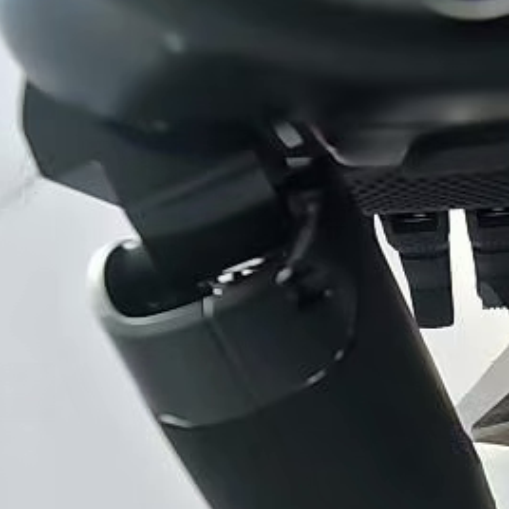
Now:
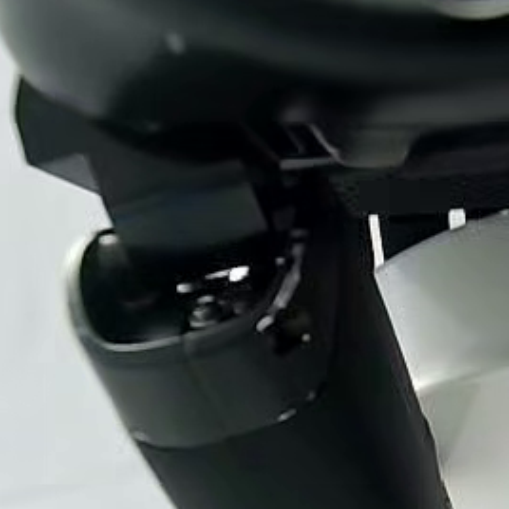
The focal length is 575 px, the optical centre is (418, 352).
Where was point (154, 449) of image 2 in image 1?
on the gripper
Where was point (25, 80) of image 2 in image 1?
on the gripper
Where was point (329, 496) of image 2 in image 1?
on the gripper
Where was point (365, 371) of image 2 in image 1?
on the gripper
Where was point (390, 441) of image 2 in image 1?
on the gripper
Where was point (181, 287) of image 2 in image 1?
on the gripper
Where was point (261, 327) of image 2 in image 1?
on the gripper
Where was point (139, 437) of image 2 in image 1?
on the gripper
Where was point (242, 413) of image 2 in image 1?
on the gripper
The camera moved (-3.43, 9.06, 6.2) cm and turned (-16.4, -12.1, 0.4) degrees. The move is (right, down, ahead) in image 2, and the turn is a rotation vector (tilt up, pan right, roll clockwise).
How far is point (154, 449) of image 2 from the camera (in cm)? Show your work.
Match in image 1: it moves with the camera, so can't triangulate
Estimated depth ≈ 6.5 cm
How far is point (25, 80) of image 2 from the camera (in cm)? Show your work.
Match in image 1: it moves with the camera, so can't triangulate
Estimated depth ≈ 5.2 cm
